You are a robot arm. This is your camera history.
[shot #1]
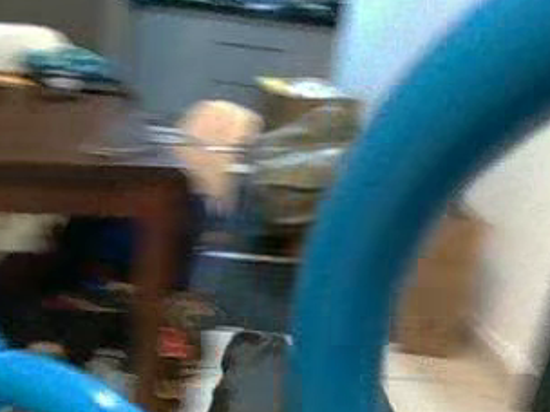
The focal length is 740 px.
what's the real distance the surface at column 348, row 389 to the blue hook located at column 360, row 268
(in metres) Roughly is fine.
0.01 m.
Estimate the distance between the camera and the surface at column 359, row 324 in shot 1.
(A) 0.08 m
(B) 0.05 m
B
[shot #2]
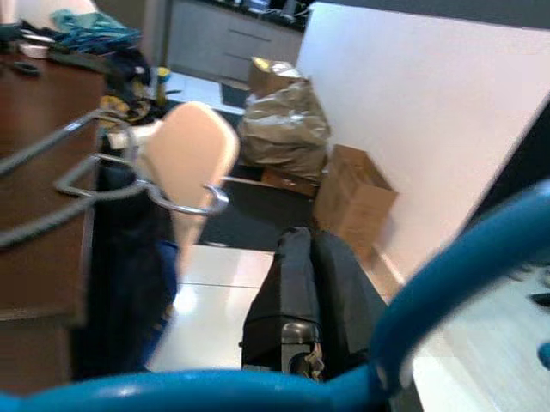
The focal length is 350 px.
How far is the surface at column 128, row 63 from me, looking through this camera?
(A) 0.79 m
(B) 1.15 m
B
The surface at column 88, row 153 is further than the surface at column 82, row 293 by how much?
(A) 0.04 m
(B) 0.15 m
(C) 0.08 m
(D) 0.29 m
B
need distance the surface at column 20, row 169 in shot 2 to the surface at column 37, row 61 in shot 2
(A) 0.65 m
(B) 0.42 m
B
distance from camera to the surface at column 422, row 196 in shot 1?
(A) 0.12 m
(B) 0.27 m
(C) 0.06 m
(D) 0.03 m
C
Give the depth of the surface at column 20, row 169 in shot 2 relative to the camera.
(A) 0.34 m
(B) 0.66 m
A
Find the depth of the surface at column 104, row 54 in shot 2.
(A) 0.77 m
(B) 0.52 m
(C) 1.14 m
C
